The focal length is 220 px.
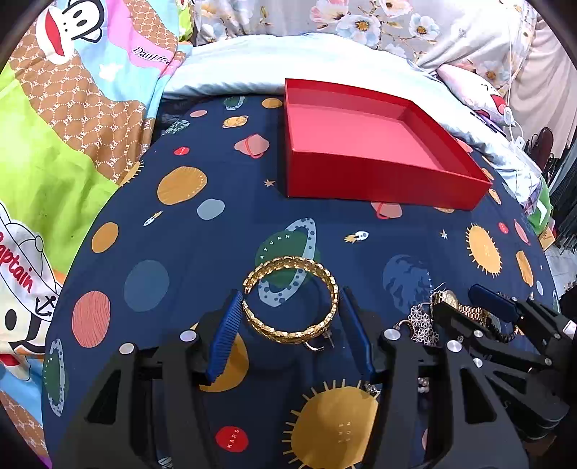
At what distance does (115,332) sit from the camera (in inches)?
4.38

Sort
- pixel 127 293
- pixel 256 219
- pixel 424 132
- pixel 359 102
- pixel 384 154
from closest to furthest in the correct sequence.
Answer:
pixel 127 293 < pixel 256 219 < pixel 384 154 < pixel 424 132 < pixel 359 102

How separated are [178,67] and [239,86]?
0.801ft

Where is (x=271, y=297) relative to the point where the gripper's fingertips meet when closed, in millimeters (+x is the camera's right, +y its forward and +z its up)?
(-11, 13, -7)

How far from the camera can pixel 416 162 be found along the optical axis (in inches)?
10.33

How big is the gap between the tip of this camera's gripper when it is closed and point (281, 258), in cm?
2.3

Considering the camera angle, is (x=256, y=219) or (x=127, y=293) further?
(x=256, y=219)

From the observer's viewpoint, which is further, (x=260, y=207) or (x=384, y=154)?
(x=384, y=154)

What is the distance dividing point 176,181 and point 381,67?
0.874 m

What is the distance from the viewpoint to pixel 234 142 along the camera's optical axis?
9.88 inches

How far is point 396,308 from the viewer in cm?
14.3

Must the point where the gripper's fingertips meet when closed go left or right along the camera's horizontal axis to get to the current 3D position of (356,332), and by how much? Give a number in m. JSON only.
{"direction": "right", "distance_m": 0.027}

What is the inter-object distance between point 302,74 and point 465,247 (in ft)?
1.367

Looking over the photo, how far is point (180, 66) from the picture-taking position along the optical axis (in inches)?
15.64

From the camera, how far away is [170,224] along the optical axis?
17.1 centimetres

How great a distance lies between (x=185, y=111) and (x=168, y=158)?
0.215 m

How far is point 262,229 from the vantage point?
0.175 metres

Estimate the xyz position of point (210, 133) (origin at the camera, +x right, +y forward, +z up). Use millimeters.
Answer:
(-105, 264, 136)

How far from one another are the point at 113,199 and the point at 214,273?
159 millimetres

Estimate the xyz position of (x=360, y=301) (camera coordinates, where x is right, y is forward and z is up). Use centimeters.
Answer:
(5.1, 14.6, -4.7)

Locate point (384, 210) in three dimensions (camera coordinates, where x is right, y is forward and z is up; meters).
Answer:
(0.092, 0.199, 0.023)

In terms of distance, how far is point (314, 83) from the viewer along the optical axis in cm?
30.9

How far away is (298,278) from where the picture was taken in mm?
153

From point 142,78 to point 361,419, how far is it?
0.573 meters

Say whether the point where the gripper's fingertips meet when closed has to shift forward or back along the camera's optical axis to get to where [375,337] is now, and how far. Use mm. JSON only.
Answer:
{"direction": "back", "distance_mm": 59}

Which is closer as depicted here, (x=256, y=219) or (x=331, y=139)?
(x=256, y=219)

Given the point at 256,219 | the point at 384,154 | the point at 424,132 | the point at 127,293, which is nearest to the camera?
the point at 127,293
